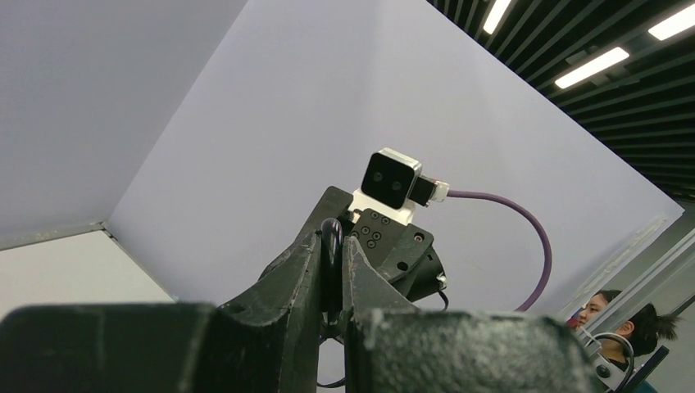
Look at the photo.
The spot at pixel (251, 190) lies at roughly 889 mm from the camera.
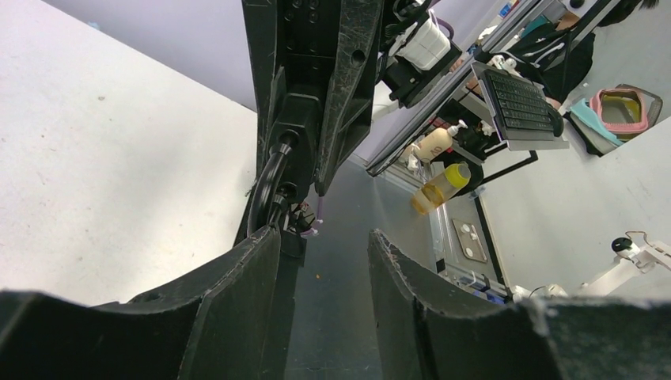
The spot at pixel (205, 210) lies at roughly 618 mm from the camera.
